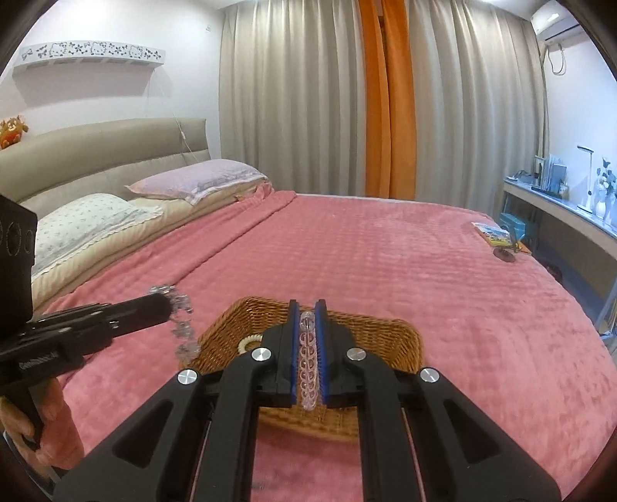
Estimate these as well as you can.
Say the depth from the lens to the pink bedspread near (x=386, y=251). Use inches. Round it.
The pink bedspread near (x=386, y=251) sits about 26 inches away.
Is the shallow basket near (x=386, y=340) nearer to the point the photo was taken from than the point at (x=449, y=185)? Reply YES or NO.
YES.
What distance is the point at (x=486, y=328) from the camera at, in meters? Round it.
About 0.34 meters.
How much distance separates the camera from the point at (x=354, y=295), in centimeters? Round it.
About 48 centimeters.
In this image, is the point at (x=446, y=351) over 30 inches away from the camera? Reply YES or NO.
NO.
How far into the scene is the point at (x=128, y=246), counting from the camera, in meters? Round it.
I'd estimate 0.58 meters.
